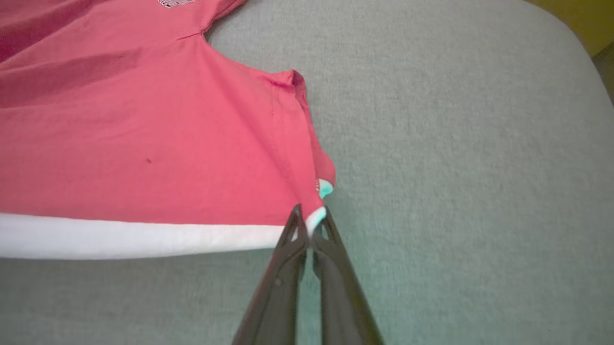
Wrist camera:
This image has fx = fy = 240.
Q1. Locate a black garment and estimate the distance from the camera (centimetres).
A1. No black garment in this image

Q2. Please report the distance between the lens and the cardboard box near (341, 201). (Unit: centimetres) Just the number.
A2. No cardboard box visible

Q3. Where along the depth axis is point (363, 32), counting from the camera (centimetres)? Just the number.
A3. 23.3

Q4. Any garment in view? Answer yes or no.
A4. Yes

